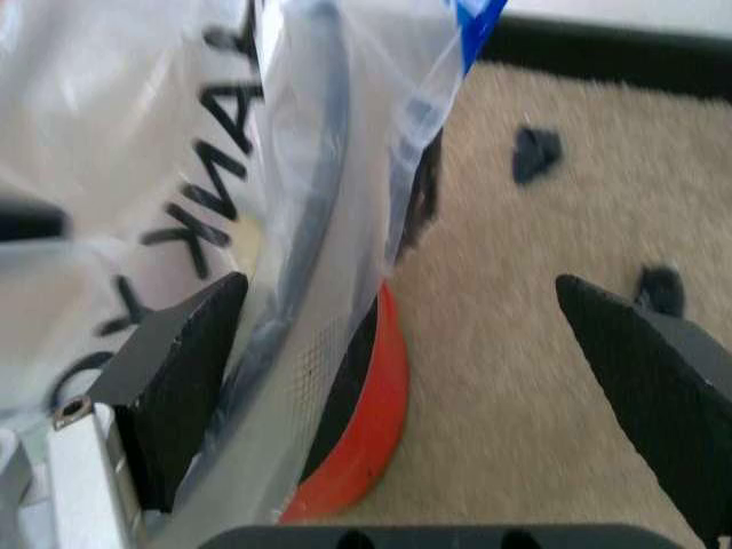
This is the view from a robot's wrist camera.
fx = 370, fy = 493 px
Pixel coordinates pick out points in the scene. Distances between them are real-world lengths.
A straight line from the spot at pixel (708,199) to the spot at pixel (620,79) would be 5 inches long.
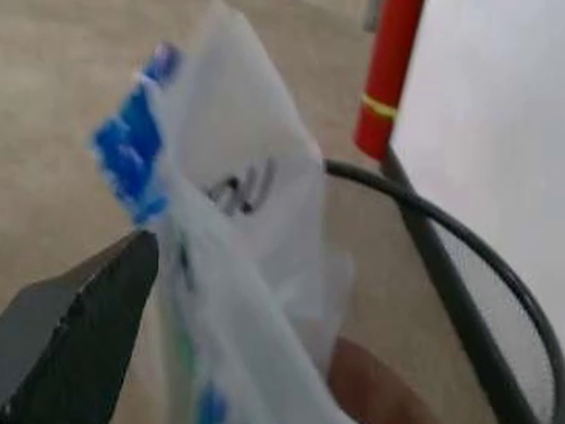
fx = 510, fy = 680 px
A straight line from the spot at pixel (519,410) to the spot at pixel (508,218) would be 7 inches long.
